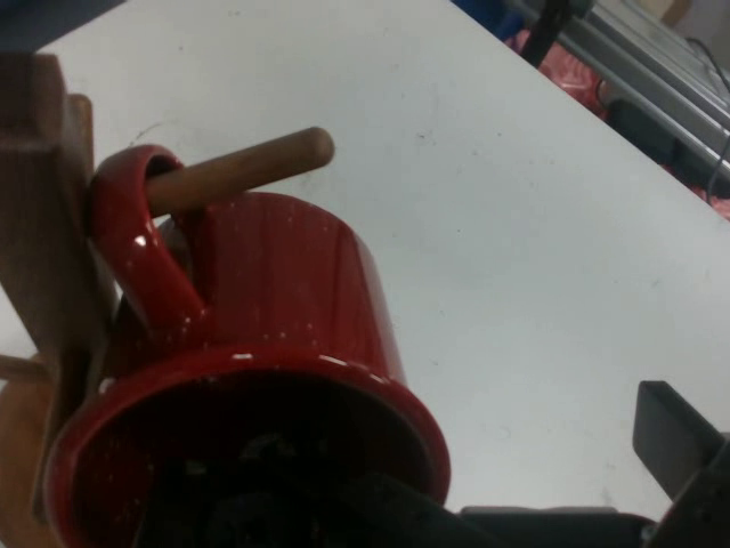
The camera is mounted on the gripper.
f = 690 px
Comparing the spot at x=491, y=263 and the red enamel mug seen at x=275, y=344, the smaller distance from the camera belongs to the red enamel mug seen at x=275, y=344.
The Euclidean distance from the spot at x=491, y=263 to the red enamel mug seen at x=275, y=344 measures 381 mm.
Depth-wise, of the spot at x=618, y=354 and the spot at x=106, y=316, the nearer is the spot at x=106, y=316.
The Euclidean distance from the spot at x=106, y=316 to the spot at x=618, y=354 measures 405 mm.
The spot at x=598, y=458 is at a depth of 468 mm.
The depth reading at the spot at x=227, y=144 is 518 mm.
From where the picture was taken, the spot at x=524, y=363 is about 488 mm away.
